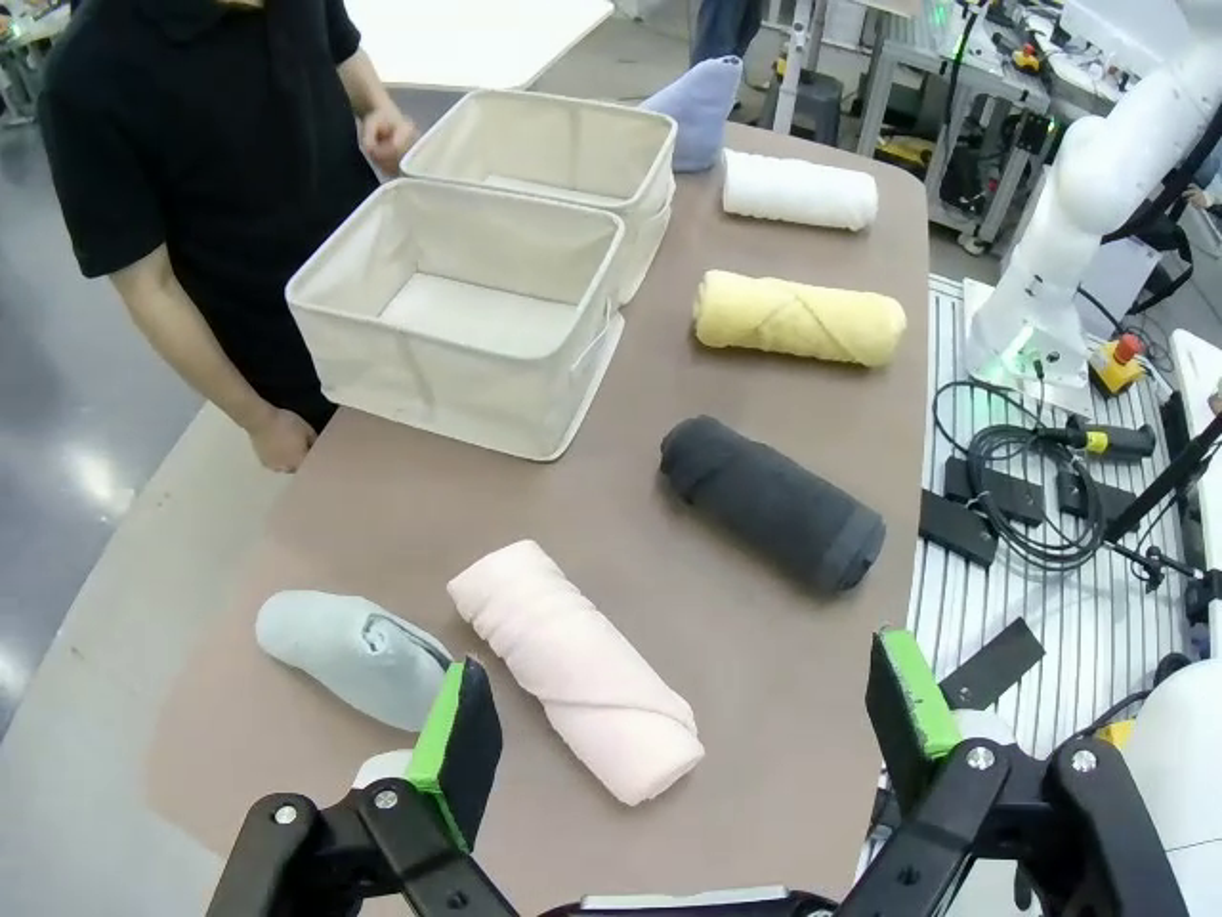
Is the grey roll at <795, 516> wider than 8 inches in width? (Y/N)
N.
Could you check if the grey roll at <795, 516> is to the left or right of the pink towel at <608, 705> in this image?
right
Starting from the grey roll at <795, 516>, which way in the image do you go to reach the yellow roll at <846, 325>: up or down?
up
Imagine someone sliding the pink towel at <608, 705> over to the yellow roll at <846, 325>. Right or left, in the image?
right
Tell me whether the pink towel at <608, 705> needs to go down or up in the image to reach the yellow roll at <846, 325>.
up
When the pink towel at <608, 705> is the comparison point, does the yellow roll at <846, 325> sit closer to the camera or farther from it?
farther
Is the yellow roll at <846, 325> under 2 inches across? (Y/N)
N.
